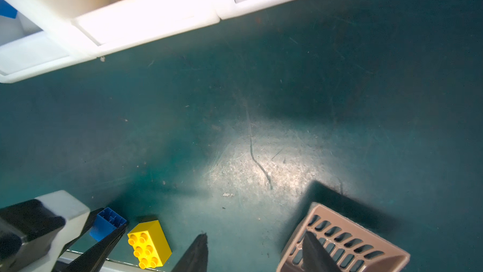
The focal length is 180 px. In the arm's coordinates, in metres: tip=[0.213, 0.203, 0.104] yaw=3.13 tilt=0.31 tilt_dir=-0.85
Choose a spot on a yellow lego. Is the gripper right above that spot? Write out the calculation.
Yellow lego: at (147, 240)
Spot straight below the gripper: (268, 171)
Error right in the image ≈ -0.140 m
Error up in the image ≈ -0.086 m
Image right, in the arm's axes = (cos(yaw), sin(yaw)) = (cos(3.13), sin(3.13)) = (-1.000, 0.012)
Image up, in the arm's axes = (-sin(yaw), cos(yaw)) = (-0.012, -1.000)
Move = error right × image right + error up × image up = -0.140 × (-1.000, 0.012) + (-0.086) × (-0.012, -1.000) = (0.141, 0.084) m
Goal = tip + move = (0.213, 0.203) + (0.141, 0.084) = (0.354, 0.287) m
Distance to move = √(0.141² + 0.084²) = 0.164 m
Lined up (within 0.02 m)? 0.164 ≥ 0.02, so no
